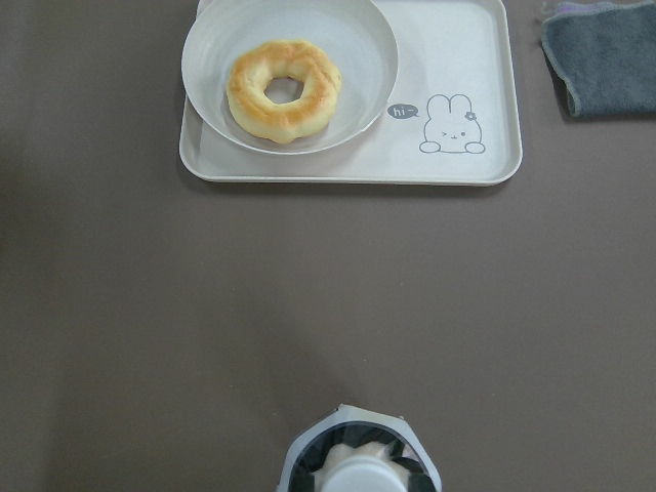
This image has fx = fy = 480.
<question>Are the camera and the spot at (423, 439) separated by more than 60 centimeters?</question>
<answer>no</answer>
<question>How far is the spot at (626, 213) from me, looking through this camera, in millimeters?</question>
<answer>419 millimeters</answer>
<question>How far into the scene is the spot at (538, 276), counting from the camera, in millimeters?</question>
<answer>403 millimeters</answer>
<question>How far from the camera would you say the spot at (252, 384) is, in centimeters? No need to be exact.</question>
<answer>38 centimeters</answer>
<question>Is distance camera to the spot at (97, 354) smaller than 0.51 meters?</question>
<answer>yes</answer>
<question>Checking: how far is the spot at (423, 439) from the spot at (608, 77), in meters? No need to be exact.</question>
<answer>0.37 meters</answer>
